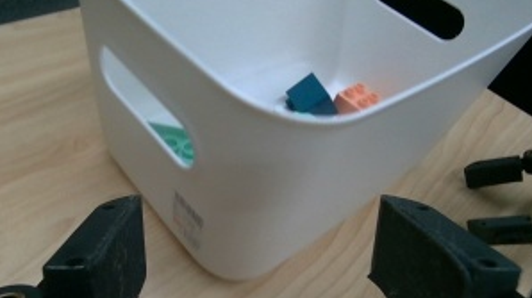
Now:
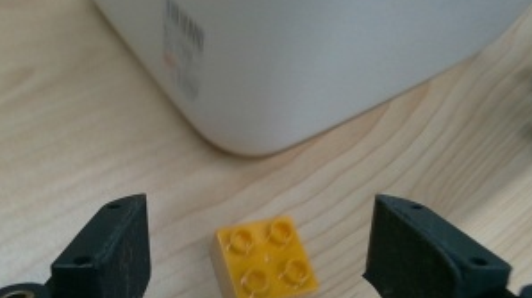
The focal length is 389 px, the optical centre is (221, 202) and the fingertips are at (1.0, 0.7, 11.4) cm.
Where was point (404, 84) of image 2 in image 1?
[357, 203]
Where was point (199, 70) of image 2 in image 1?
[200, 236]
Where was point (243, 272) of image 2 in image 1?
out of view
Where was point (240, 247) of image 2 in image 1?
out of view
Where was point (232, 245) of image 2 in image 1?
out of view
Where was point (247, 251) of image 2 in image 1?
out of view
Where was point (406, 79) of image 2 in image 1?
[359, 199]
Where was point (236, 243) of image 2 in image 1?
out of view
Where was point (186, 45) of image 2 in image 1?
[190, 220]
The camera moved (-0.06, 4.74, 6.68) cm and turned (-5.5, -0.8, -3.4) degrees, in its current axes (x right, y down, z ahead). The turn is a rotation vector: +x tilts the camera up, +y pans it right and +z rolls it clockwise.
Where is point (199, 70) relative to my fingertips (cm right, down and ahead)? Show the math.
Match in image 1: (200, 236)
Lens distortion: small
Corrected for the turn = (200, 236) rotated by (5.5, 0.8, 3.4) degrees = (205, 197)
Parallax in y = 197 - 70 = 127 px
Pixels from centre = 197 - 202 = -5 px
Depth = (focal length * move down - pixels from centre * move ahead) / parallax = (389 * 4.74 - (-5) * 6.68) / 127 = (1843.86 - (-33.4)) / 127 = 1877.26 / 127 = 14.8 cm
Right of the camera = (x - centre x) * depth / focal length = (199 - 221) * 14.8 / 389 = -0.8 cm
Down from the camera = (y - centre y) * depth / focal length = (70 - 202) * 14.8 / 389 = -5.0 cm
From the fingertips = (right, down, depth) - fingertips = (-0.8, -5.0, 14.8) - (1.0, 0.7, 11.4) = (-1.8, -5.7, 3.4) cm
Would the fingertips close on that exact spot? no
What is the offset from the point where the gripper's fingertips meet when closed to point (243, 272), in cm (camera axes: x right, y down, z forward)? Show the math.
Match in image 1: out of view, so can't triangulate
Estimated depth: about 13.8 cm
Right of the camera = (x - centre x) * depth / focal length = (243 - 221) * 13.8 / 389 = 0.8 cm
Down from the camera = (y - centre y) * depth / focal length = (272 - 202) * 13.8 / 389 = 2.5 cm
From the fingertips = (right, down, depth) - fingertips = (0.8, 2.5, 13.8) - (1.0, 0.7, 11.4) = (-0.2, 1.8, 2.4) cm
Would the fingertips close on that exact spot? no
